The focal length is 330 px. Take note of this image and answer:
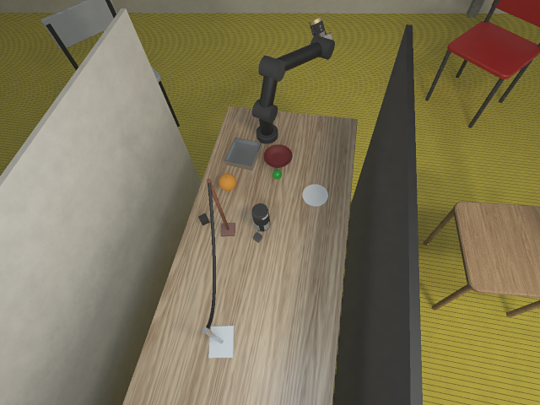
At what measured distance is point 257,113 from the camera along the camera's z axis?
130.7cm

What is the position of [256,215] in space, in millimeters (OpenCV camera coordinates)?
(-48, 45, 1126)

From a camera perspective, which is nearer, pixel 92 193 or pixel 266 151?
pixel 92 193

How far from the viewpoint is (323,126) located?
4.805ft

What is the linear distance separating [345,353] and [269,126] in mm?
1028

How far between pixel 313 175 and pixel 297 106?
142.7 centimetres

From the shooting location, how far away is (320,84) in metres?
2.715

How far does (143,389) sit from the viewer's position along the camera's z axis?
0.988m

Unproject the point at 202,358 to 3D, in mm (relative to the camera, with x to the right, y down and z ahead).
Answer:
(-212, 485, 1021)

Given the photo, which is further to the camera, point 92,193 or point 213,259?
point 92,193

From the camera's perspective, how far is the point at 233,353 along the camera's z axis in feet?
3.340

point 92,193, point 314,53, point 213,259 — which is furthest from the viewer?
point 314,53

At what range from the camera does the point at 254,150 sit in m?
1.417

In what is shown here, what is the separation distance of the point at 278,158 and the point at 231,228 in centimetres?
37.4

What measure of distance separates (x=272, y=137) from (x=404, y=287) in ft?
2.927

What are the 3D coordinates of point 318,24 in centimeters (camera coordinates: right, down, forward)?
(21.6, -79.6, 146.2)

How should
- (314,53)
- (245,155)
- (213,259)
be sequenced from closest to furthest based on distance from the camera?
1. (213,259)
2. (314,53)
3. (245,155)

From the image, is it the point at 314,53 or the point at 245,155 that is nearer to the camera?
the point at 314,53

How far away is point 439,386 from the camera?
1.605 m

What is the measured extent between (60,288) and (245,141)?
87.7 cm

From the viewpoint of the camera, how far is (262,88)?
1.260 m

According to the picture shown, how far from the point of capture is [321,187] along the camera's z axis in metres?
1.302

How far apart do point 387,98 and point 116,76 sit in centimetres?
103.7
